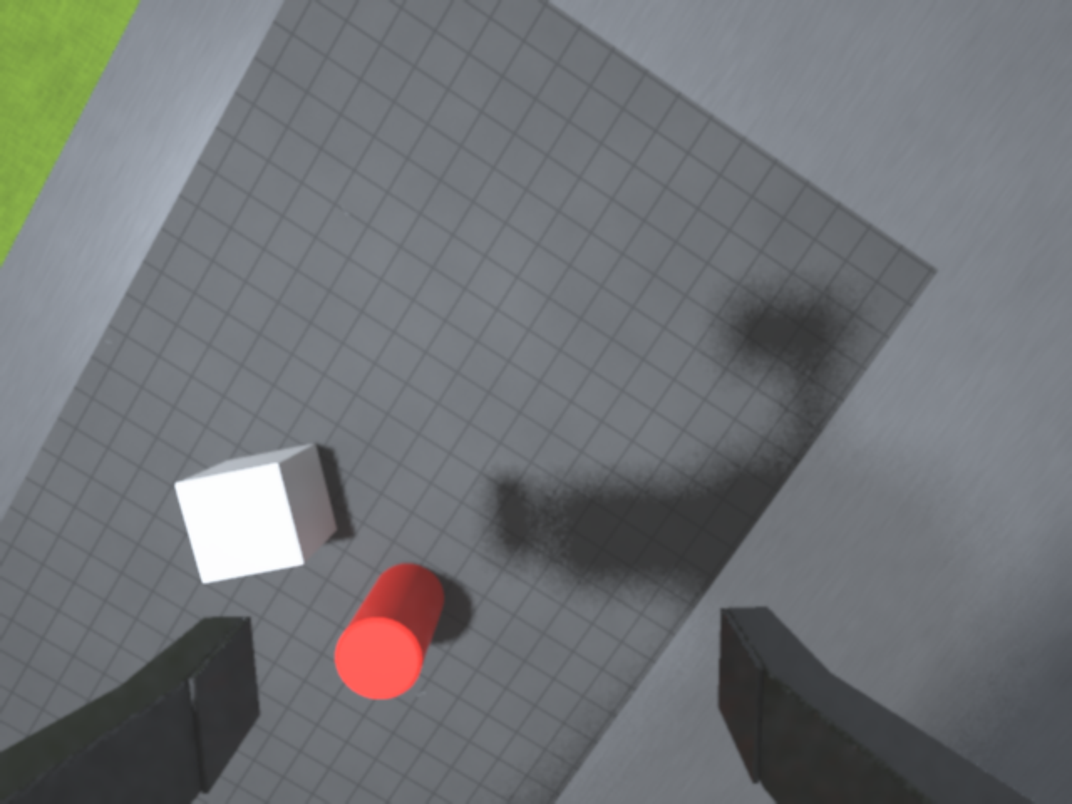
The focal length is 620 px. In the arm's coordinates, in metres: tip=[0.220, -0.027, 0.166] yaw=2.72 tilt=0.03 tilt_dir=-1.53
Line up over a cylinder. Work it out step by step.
Cylinder: at (391, 632)
Where the gripper would land: (518, 468)
Gap right in the picture ≈ -0.045 m
Gap up in the picture ≈ -0.046 m
Picture right, in the arm's axes = (cos(yaw), sin(yaw)) = (cos(2.72), sin(2.72)) = (-0.912, 0.409)
Picture up, in the arm's axes = (-sin(yaw), cos(yaw)) = (-0.409, -0.912)
Move = gap right * picture right + gap up * picture up = -0.045 * (-0.912, 0.409) + (-0.046) * (-0.409, -0.912) = (0.060, 0.024) m
Target = tip + move = (0.220, -0.027) + (0.060, 0.024) = (0.280, -0.003) m
Distance to move = sqrt(0.060^2 + 0.024^2) = 0.065 m
Lined up before the move (within 0.02 m)? 0.065 >= 0.02, so no
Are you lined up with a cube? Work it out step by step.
Cube: at (257, 513)
Where the gripper would land: (518, 468)
Gap right in the picture ≈ -0.096 m
Gap up in the picture ≈ -0.004 m
Picture right, in the arm's axes = (cos(yaw), sin(yaw)) = (cos(2.72), sin(2.72)) = (-0.912, 0.409)
Picture up, in the arm's axes = (-sin(yaw), cos(yaw)) = (-0.409, -0.912)
Move = gap right * picture right + gap up * picture up = -0.096 * (-0.912, 0.409) + (-0.004) * (-0.409, -0.912) = (0.089, -0.036) m
Target = tip + move = (0.220, -0.027) + (0.089, -0.036) = (0.309, -0.063) m
Distance to move = sqrt(0.089^2 + (-0.036)^2) = 0.096 m
Lined up (within 0.02 m)? 0.096 >= 0.02, so no
